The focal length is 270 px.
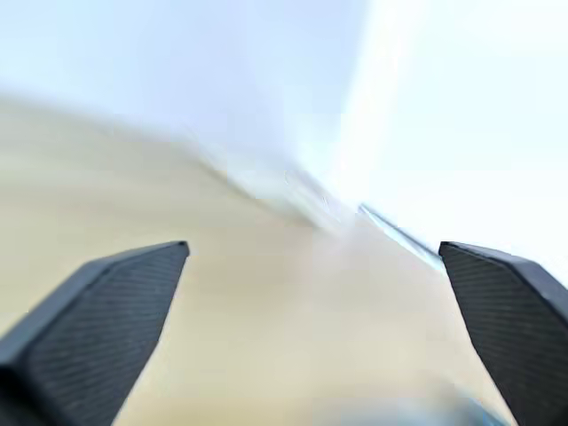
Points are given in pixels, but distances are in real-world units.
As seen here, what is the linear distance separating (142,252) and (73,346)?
0.087 feet

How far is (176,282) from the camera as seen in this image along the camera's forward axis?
0.088m

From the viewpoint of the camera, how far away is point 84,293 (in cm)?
5.0

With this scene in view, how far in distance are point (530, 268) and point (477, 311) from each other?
20mm

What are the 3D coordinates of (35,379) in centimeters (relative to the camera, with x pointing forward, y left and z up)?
(3.9, 3.7, -2.2)

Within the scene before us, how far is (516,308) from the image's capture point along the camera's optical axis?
0.190ft

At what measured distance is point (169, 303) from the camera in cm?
8.4

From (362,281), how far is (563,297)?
323 millimetres

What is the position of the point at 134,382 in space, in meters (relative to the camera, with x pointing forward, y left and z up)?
(0.064, 0.035, -0.037)

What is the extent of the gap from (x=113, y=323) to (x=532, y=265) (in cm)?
9.4

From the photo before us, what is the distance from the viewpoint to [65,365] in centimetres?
4.5

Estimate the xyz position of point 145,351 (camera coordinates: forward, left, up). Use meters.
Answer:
(0.069, 0.035, -0.031)

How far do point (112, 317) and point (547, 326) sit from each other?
8.6 cm

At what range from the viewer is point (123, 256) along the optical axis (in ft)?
0.206

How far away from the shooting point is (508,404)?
0.198 feet

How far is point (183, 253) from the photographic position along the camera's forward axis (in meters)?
0.093

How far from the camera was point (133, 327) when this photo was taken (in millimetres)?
63
